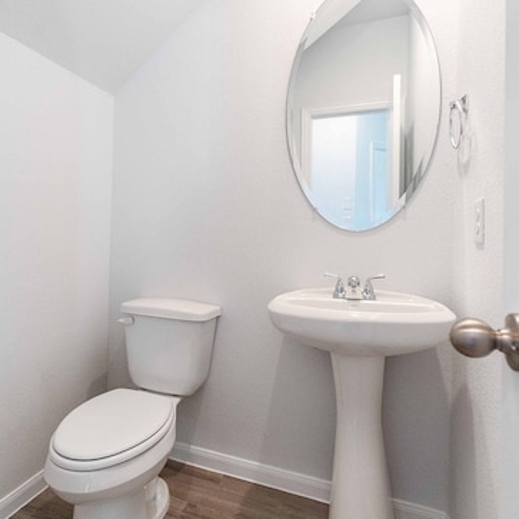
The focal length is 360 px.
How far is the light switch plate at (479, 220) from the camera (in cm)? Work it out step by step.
Edge pixels: (480, 199), (479, 249)
Actual size ≈ 13.6 cm
Size in the image = sqrt((480 - 479)^2 + (249 - 199)^2) = 50 px
Depth = focal length * actual size / size in the image = 360 * 13.6 / 50 = 97.9 cm
